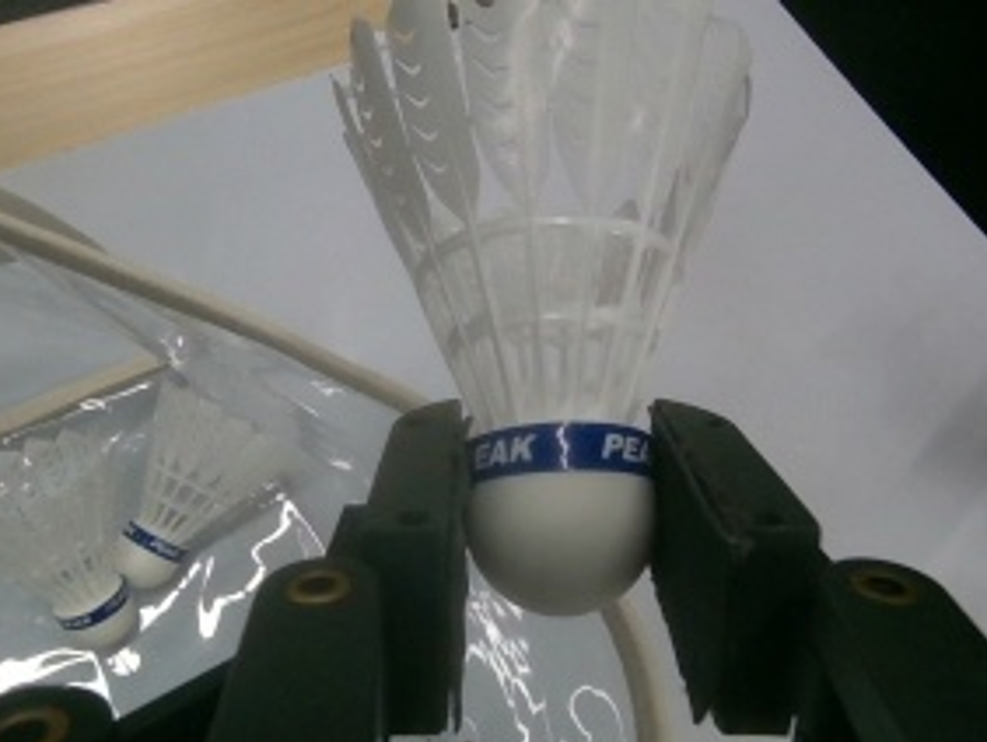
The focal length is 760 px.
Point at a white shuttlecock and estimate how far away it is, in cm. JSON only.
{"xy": [22, 516], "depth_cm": 26.4}
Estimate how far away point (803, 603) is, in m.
0.07
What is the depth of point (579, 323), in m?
0.09
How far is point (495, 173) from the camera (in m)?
0.09
